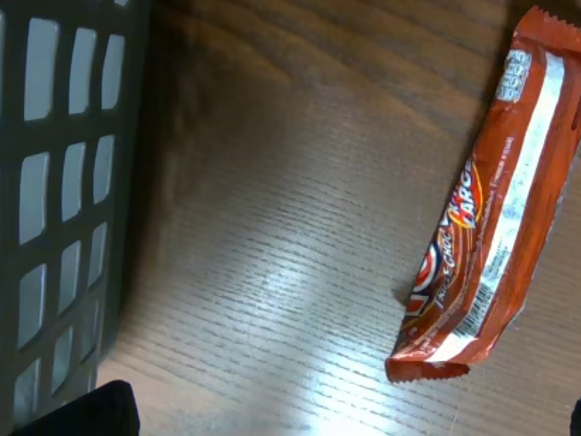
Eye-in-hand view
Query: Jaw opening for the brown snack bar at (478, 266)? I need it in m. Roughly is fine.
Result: Around 0.04 meters
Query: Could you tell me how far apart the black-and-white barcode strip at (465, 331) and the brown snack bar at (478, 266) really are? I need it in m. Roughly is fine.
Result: Around 0.03 meters
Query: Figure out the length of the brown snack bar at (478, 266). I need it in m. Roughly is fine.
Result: Around 0.17 meters
